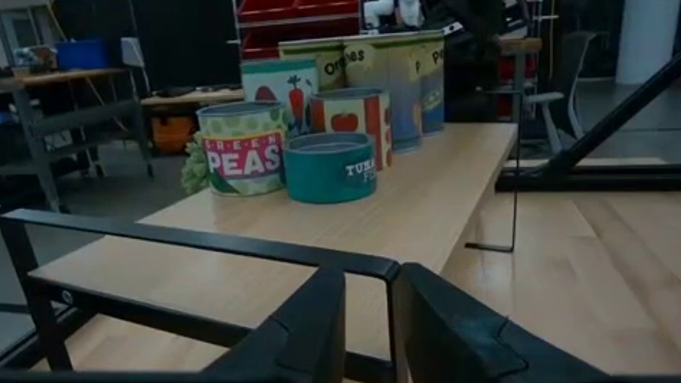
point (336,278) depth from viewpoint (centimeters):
9.5
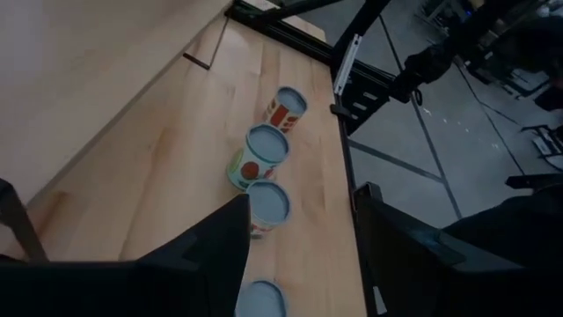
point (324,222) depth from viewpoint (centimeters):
46.2
